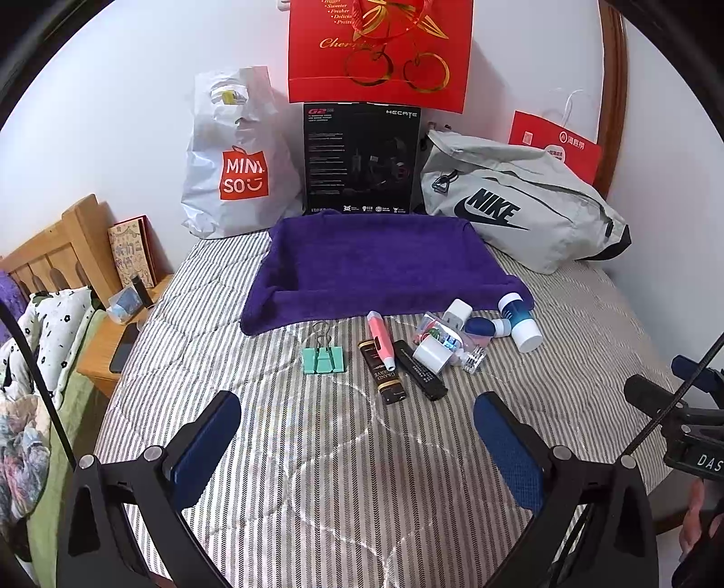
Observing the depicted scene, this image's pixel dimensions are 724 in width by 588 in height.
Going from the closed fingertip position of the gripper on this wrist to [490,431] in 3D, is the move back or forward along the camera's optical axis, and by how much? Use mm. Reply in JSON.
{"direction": "back", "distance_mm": 39}

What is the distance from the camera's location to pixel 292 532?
16.7 centimetres

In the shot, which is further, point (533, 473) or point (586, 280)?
point (586, 280)

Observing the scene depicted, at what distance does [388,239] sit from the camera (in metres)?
0.466

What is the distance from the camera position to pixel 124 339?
1.660 feet

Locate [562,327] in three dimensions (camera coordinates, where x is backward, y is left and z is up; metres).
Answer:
(-0.333, -0.304, -0.020)

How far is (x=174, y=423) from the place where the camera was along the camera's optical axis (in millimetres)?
226

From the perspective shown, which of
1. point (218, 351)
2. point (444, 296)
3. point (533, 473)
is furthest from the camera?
point (444, 296)

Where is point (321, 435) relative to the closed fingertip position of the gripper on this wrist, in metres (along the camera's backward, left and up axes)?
(-0.102, 0.033, -0.074)

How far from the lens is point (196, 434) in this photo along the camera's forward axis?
0.073 meters

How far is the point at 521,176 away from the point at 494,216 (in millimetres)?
97

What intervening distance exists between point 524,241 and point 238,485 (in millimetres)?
526

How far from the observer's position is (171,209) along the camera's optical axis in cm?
58.0

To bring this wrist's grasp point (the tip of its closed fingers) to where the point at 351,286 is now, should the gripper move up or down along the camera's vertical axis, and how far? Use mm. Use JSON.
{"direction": "up", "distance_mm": 72}

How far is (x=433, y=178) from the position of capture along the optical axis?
19.30 inches

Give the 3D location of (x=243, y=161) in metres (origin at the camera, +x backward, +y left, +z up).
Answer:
(-0.372, 0.184, 0.246)

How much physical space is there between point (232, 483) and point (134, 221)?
74.1cm

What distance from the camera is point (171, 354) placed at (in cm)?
29.0

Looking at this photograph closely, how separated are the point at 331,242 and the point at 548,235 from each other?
0.373 m

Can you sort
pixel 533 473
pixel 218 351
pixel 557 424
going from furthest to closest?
pixel 218 351 → pixel 557 424 → pixel 533 473

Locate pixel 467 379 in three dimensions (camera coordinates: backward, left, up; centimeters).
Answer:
(-27.8, -11.7, -7.0)

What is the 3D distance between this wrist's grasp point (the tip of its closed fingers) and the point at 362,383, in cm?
14.9

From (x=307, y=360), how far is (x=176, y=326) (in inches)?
7.99

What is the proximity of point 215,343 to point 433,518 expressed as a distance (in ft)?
0.976

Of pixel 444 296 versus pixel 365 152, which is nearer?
pixel 444 296

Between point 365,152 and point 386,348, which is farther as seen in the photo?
point 365,152

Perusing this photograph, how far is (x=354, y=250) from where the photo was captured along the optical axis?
0.440 meters
